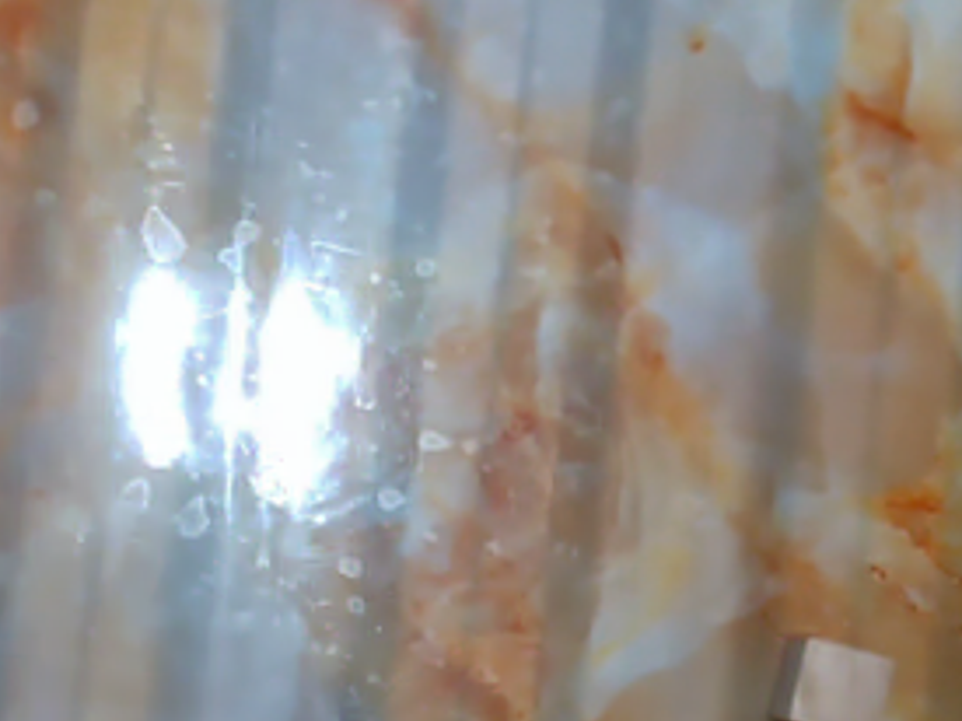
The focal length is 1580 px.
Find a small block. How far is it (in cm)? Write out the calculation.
Location: (830, 694)
Edges: (779, 678), (884, 705)
Apparent size = √((884 − 779)² + (705 − 678)²) = 108 px
Physical size ≈ 2.3 cm
Distance = focal length × physical size / apparent size = 1580 × 2.3 / 108 = 33.6 cm
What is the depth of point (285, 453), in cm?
37.6
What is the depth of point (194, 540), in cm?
37.5
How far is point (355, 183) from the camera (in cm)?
38.1
